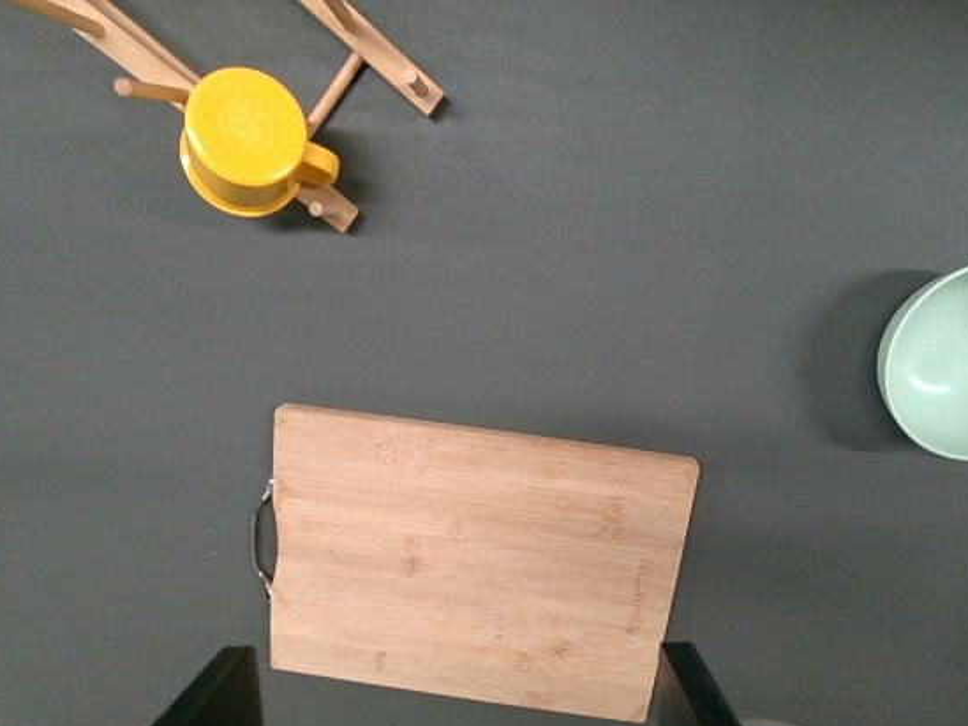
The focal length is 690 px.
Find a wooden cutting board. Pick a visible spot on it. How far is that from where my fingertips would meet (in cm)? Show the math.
Where the fingertips would meet: at (461, 688), depth: about 16.4 cm
Wooden cutting board: at (457, 563), depth: about 55.5 cm
Ahead = object depth - fingertip depth = 55.5 - 16.4 = 39.1 cm
Right of the fingertips: about -2.7 cm
Down from the fingertips: about 4.5 cm
Total distance = sqrt(ahead^2 + right^2 + down^2) = sqrt(39.1^2 + (-2.7)^2 + 4.5^2) = 39.5 cm
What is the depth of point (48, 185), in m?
0.508
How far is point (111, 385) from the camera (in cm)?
54.6
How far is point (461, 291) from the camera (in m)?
0.509
